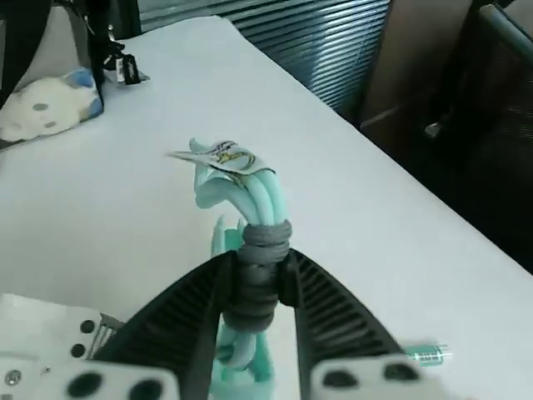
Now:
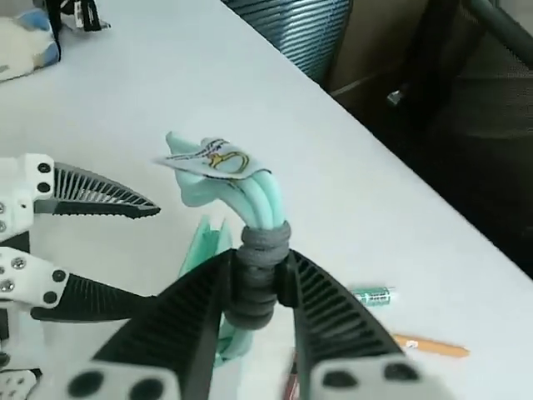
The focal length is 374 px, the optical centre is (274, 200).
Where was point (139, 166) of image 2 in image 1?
[178, 216]
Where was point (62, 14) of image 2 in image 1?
[104, 70]
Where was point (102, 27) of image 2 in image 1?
[141, 80]
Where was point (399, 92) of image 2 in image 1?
[437, 124]
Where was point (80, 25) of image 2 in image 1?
[121, 79]
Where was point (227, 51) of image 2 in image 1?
[262, 95]
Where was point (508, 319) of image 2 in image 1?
out of view
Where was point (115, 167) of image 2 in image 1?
[155, 219]
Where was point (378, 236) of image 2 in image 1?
[425, 286]
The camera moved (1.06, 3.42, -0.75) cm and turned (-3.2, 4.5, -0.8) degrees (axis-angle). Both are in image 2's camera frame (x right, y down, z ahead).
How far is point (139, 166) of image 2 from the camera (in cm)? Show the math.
Match in image 1: (178, 216)
Lens distortion: small
Corrected for the turn = (178, 216) rotated by (3.2, -4.5, 0.8) degrees = (146, 194)
Shift in y = 194 − 166 = 28 px
Pixels from centre = 194 − 200 = -6 px
Depth = (focal length × move down − pixels from centre × move ahead) / shift = (374 × 3.42 − (-6) × (-0.75)) / 28 = (1279.08 − 4.5) / 28 = 1274.58 / 28 = 45.5 cm
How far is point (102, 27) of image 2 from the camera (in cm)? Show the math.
Match in image 1: (141, 80)
Lens distortion: small
Corrected for the turn = (141, 80) rotated by (3.2, -4.5, 0.8) degrees = (106, 50)
Shift in y = 50 − 27 = 23 px
Pixels from centre = 50 − 200 = -150 px
Depth = (focal length × move down − pixels from centre × move ahead) / shift = (374 × 3.42 − (-150) × (-0.75)) / 23 = (1279.08 − 112.5) / 23 = 1166.58 / 23 = 50.7 cm
